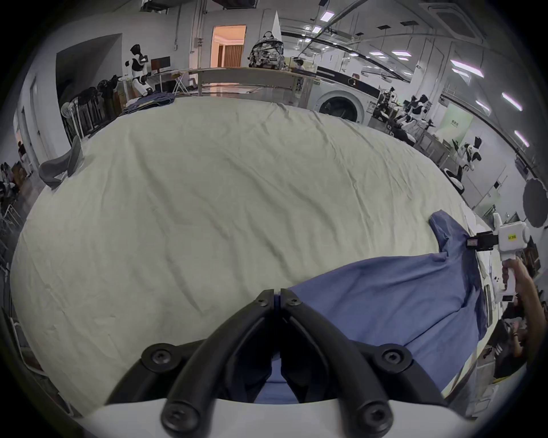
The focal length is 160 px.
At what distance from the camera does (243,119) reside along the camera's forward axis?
436mm

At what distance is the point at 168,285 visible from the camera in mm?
146

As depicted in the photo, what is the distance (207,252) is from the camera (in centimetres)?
17.9

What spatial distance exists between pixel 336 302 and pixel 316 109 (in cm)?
142.1

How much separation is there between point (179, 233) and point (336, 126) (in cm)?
66.2

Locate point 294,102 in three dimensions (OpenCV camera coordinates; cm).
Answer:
(16.3, -95.9, 110.0)

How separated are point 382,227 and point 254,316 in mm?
278

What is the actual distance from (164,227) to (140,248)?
0.04 meters

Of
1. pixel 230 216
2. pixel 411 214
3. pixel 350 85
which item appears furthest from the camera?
pixel 350 85

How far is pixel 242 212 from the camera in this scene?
221 mm

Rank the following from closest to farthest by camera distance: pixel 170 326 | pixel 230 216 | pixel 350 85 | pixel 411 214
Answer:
pixel 170 326, pixel 230 216, pixel 411 214, pixel 350 85

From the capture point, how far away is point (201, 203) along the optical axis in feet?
0.71

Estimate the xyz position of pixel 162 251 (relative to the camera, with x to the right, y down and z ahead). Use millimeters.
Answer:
(-136, 39, 165)

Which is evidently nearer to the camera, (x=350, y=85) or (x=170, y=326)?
(x=170, y=326)

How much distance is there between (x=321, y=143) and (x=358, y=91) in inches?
43.46

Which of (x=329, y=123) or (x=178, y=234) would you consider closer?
(x=178, y=234)

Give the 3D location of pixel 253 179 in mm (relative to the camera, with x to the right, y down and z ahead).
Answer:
(-35, -67, 265)

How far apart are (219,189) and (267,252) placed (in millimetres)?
124

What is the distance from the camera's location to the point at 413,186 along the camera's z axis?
0.38m

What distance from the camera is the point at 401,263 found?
0.596 ft

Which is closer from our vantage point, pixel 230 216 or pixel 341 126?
pixel 230 216

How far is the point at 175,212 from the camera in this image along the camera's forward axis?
0.20m

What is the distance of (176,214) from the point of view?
0.651 ft
